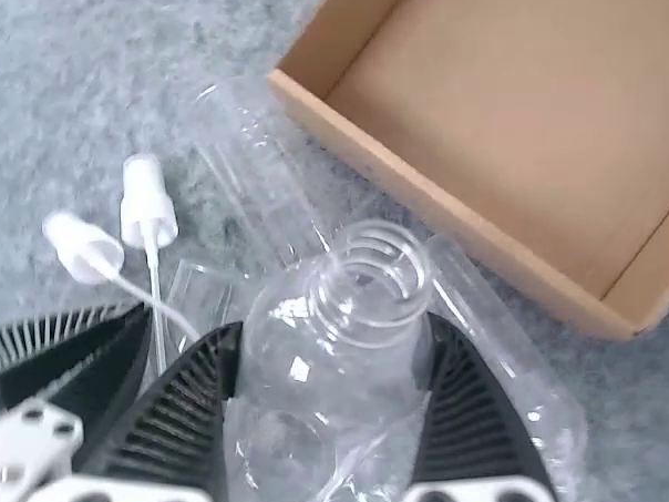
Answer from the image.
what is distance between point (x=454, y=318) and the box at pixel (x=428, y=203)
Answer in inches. Roughly 2.3 inches
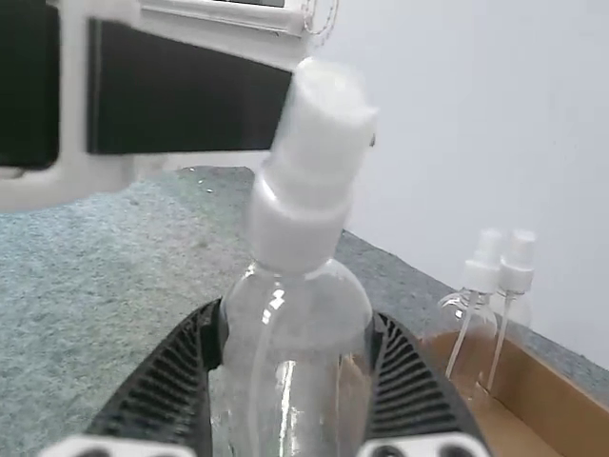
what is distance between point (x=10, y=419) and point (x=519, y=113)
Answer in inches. Roughly 21.2 inches
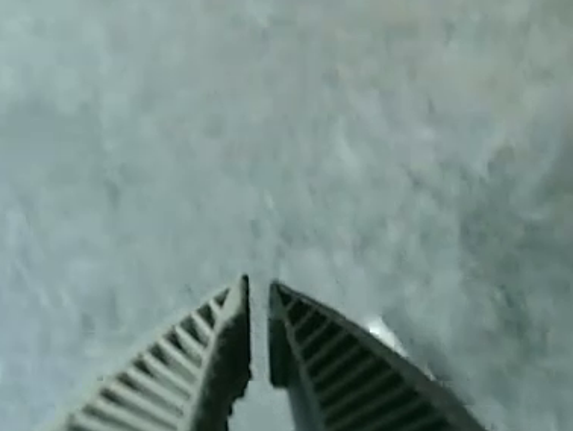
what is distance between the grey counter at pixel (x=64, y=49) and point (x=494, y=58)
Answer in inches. Roughly 7.8 inches
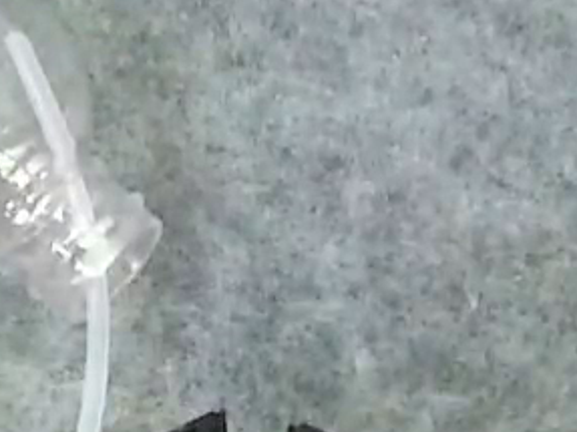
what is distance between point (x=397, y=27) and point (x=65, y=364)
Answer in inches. Roughly 3.0 inches
